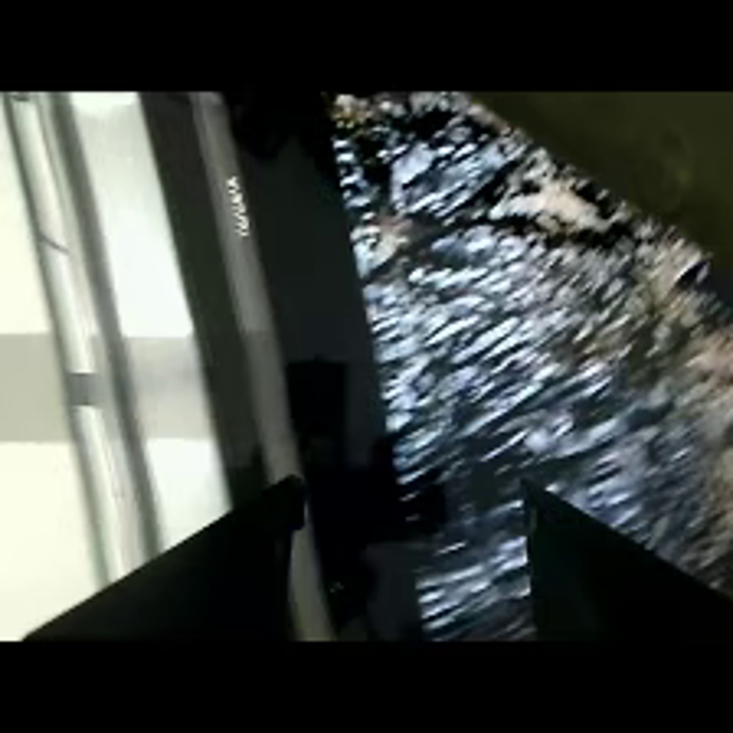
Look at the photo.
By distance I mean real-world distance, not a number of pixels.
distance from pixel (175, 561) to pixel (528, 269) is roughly 22 centimetres
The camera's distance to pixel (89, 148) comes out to 30 centimetres.
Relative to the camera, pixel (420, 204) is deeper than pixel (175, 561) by 17 centimetres.
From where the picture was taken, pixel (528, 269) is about 30 centimetres away.
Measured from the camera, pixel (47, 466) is 29 centimetres away.
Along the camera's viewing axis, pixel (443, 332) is 30 centimetres out.
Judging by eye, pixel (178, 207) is 30 centimetres from the camera.
